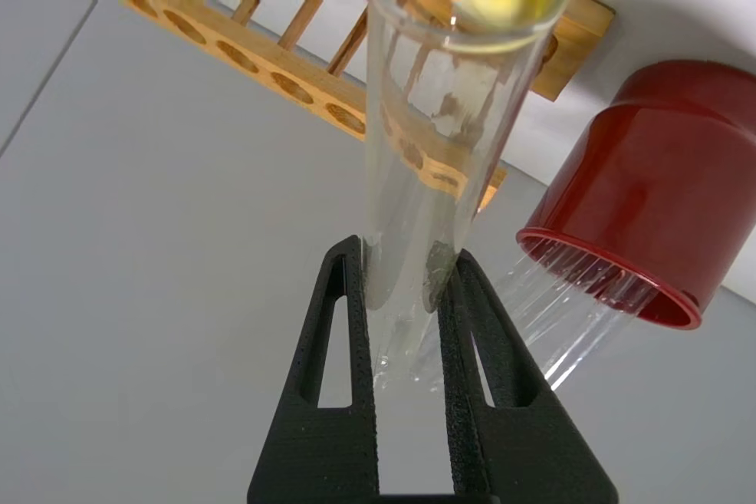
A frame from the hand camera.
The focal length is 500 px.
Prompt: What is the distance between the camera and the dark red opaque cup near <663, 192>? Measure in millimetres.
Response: roughly 181 millimetres

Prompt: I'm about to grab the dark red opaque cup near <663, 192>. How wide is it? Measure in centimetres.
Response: roughly 7.4 centimetres

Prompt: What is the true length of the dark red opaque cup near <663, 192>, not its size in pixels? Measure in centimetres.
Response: roughly 11.0 centimetres

